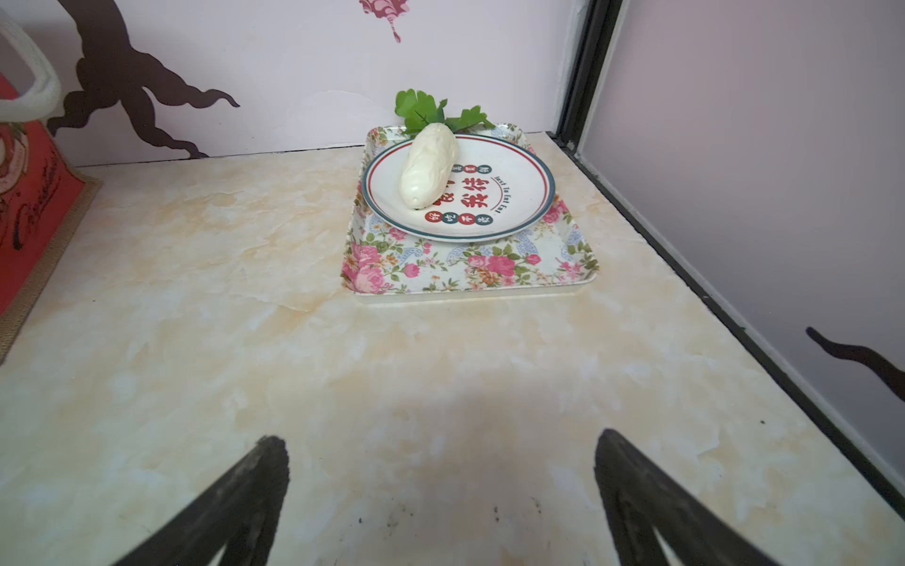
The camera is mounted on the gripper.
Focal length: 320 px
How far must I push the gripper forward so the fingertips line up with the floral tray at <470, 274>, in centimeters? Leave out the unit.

18.8

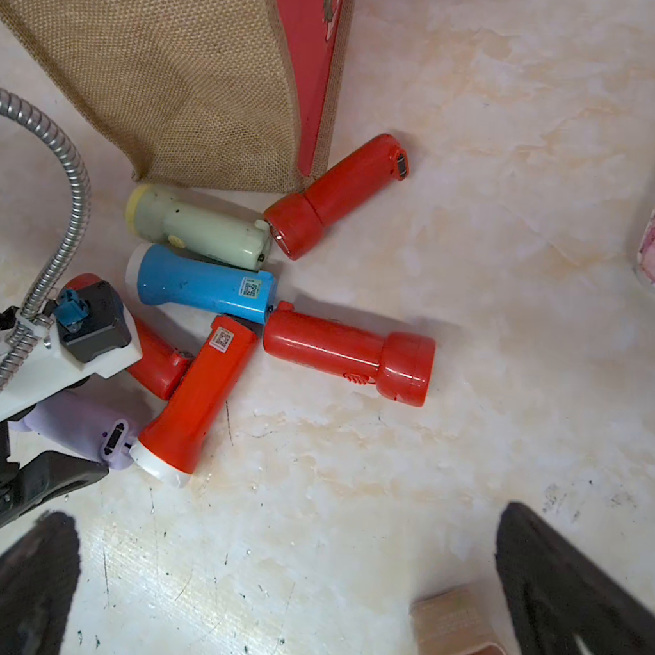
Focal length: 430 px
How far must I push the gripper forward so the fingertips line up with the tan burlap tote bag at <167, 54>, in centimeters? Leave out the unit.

24.3

